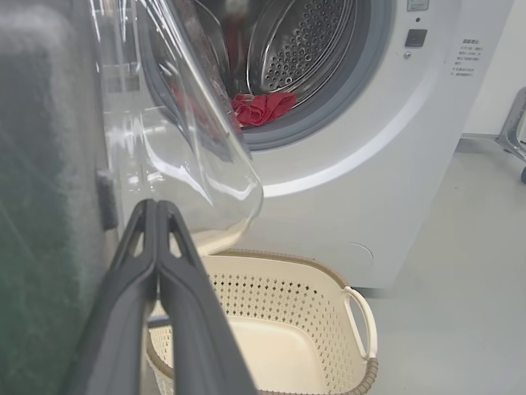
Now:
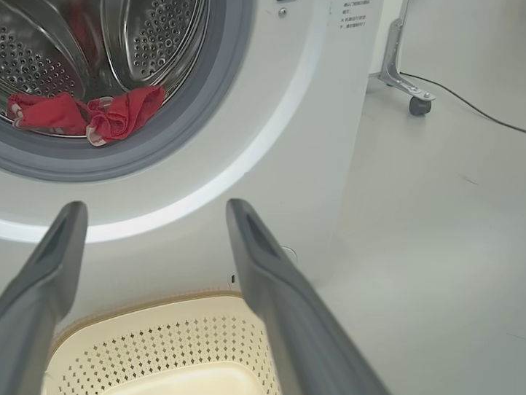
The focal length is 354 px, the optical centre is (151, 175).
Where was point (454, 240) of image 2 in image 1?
out of view
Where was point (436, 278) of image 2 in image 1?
[501, 322]
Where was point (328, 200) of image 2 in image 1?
[411, 215]
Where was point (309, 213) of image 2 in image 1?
[392, 222]
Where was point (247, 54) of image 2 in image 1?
[371, 81]
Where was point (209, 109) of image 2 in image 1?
[331, 115]
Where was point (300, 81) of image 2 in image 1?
[409, 110]
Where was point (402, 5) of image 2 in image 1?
out of view
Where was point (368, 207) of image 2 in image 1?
[451, 250]
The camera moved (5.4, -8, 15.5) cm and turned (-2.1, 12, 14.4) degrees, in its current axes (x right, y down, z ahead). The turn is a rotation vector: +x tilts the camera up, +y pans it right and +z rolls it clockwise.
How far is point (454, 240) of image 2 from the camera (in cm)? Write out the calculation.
Same point in image 1: out of view, so can't triangulate
Depth ≈ 63.2 cm
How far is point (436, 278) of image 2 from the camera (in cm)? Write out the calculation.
Same point in image 1: (501, 322)
Lens distortion: too large to triangulate
Depth ≈ 57.4 cm
